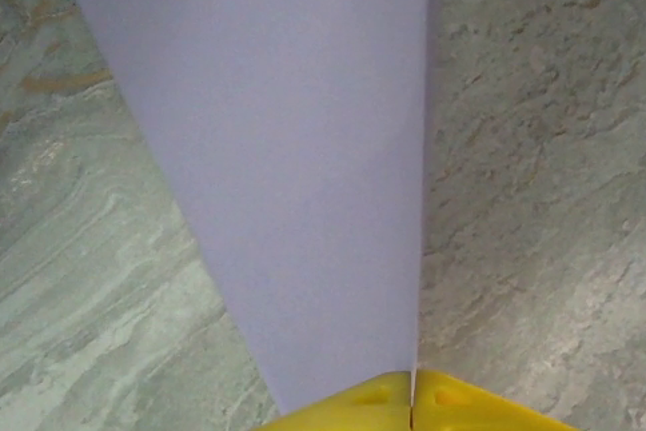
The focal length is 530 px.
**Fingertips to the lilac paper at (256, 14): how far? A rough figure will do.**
That's about 9 cm.

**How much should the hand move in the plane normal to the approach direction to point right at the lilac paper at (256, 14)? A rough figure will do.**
Move 4 cm left and 6 cm up.

